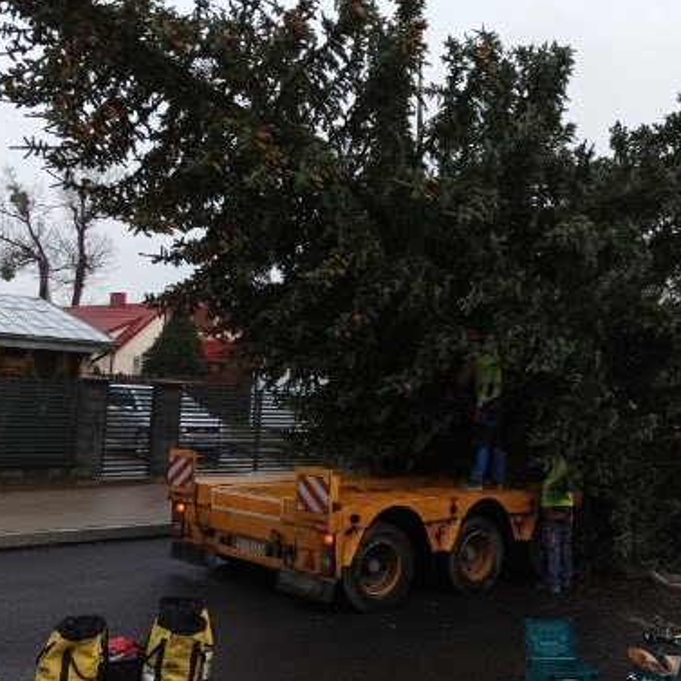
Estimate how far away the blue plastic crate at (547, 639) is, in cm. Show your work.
Endpoints: (524, 639), (576, 639)
True span ≈ 34.5 cm
Span in pixels = 576 - 524 = 52 px
Focal length ≈ 890 px
Distance from the camera = focal length × true span / span in pixels = 890 × 34.5 / 52 = 590.5 cm
